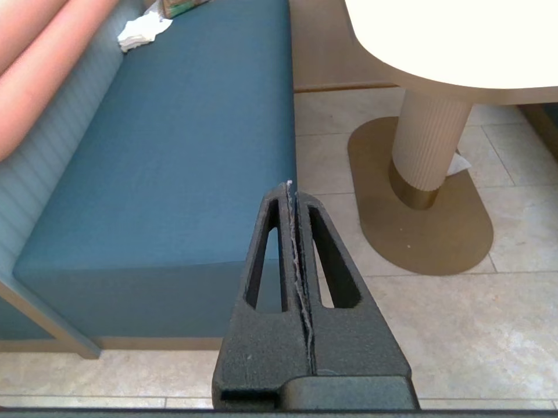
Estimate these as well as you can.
Q: Which of the surface at x=104, y=32 and the surface at x=485, y=21 is at the front, depth-wise?
A: the surface at x=485, y=21
Q: Which of the surface at x=74, y=277 and the surface at x=480, y=240 is at the front, depth-wise?
A: the surface at x=74, y=277
Q: How far does the surface at x=501, y=298 lie from the point of view of this shot?
A: 105.8 cm
Q: does the camera sit more than 210 cm from the surface at x=149, y=87
(Y/N)
A: N
Q: Where along the depth axis is the surface at x=135, y=104, counting from the camera?
A: 96.6 cm
